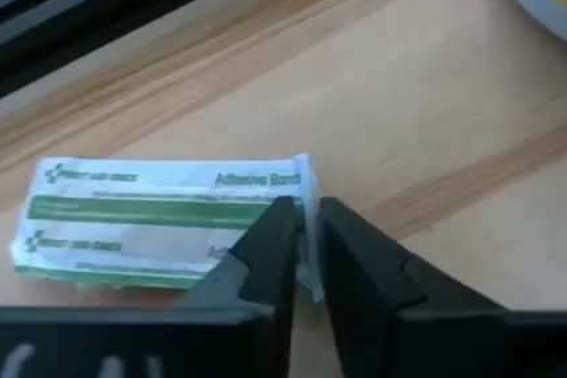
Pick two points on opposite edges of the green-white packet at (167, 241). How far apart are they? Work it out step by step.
Real size ~ 3.3 cm
Endpoints: (167, 161), (167, 287)
Size in pixels = 287 - 161 = 126 px
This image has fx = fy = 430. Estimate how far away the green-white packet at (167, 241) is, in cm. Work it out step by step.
Distance = focal length * real size / size in pixels = 430 * 3.3 / 126 = 11.3 cm
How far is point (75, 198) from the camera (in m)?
0.116
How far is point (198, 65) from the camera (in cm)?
14.2
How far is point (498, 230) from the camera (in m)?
0.110
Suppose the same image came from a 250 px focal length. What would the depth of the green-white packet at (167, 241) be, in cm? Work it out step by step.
Distance = focal length * real size / size in pixels = 250 * 3.3 / 126 = 6.5 cm
